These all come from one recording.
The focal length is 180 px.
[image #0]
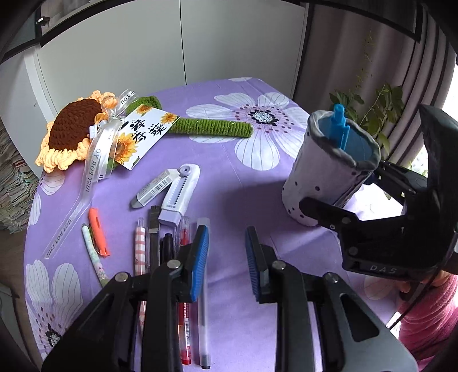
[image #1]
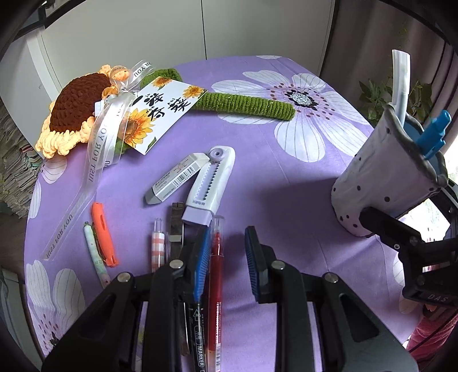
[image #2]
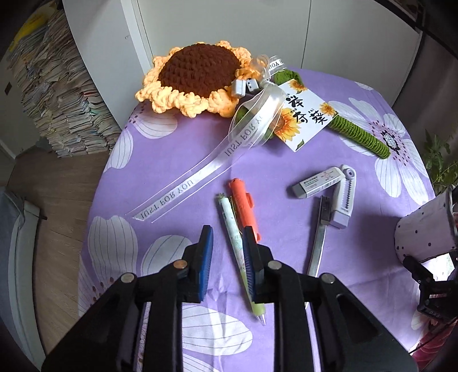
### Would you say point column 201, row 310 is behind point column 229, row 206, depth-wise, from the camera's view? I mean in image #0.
No.

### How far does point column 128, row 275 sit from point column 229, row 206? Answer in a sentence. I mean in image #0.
From point column 229, row 206 to point column 128, row 275 it is 5.2 inches.

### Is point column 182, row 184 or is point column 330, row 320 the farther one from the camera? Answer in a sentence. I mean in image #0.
Between point column 330, row 320 and point column 182, row 184, the one that lies farther from the camera is point column 182, row 184.

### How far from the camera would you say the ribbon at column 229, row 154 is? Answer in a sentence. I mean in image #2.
The ribbon at column 229, row 154 lies at roughly 7.8 inches from the camera.

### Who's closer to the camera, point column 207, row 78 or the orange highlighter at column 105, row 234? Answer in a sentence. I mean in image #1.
Depth-wise, of point column 207, row 78 and the orange highlighter at column 105, row 234, the nearer is the orange highlighter at column 105, row 234.

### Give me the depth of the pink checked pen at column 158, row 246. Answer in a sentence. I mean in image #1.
Along the camera's viewing axis, the pink checked pen at column 158, row 246 is 4.7 inches out.

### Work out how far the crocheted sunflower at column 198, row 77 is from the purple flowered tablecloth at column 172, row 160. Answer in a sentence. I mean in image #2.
Measured in 3D, the distance from the crocheted sunflower at column 198, row 77 to the purple flowered tablecloth at column 172, row 160 is 4.7 inches.

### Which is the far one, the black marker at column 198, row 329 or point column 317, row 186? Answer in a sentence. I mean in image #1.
Between the black marker at column 198, row 329 and point column 317, row 186, the greater distance from the camera belongs to point column 317, row 186.

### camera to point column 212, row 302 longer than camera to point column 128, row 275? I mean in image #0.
Yes.

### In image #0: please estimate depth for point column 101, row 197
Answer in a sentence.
The camera sees point column 101, row 197 at a depth of 7.4 inches.

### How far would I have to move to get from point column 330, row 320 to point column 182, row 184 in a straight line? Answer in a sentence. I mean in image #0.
The distance from point column 330, row 320 to point column 182, row 184 is 7.0 inches.

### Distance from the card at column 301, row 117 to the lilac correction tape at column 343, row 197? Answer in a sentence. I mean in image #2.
Measured in 3D, the distance from the lilac correction tape at column 343, row 197 to the card at column 301, row 117 is 4.4 inches.

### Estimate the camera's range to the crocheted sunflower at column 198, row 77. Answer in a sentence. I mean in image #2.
Judging by eye, the crocheted sunflower at column 198, row 77 is 8.0 inches from the camera.

